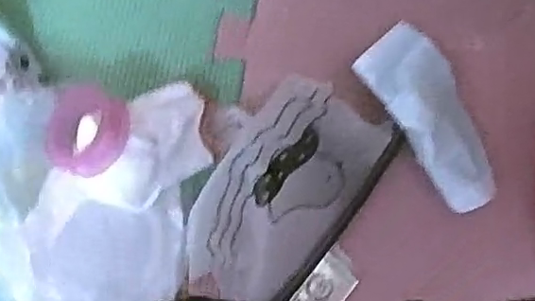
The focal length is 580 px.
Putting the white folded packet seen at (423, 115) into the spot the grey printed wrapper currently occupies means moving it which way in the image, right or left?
left
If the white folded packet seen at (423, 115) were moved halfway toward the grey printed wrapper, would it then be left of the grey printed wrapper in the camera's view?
no
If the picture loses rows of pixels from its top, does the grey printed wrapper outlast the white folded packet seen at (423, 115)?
yes
